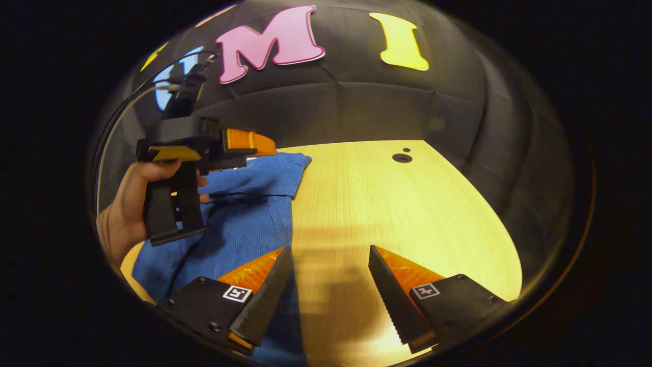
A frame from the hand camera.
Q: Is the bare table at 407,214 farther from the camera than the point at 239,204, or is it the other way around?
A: The point at 239,204 is further.
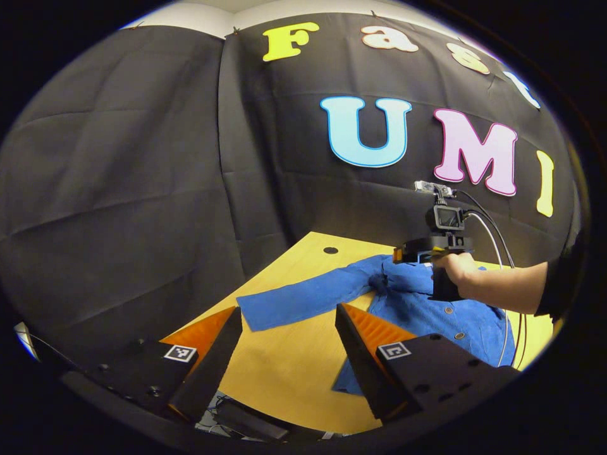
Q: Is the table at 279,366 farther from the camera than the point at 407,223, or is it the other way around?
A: The point at 407,223 is further.
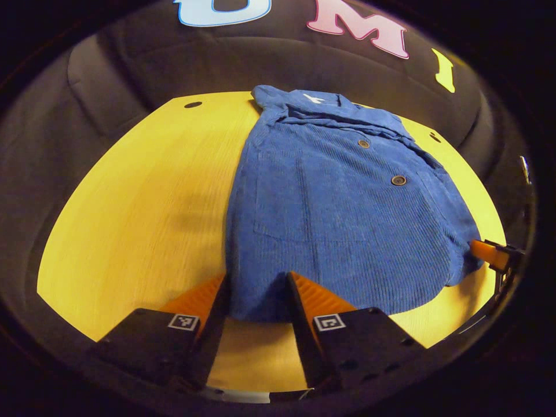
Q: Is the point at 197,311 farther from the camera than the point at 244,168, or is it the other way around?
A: The point at 244,168 is further.
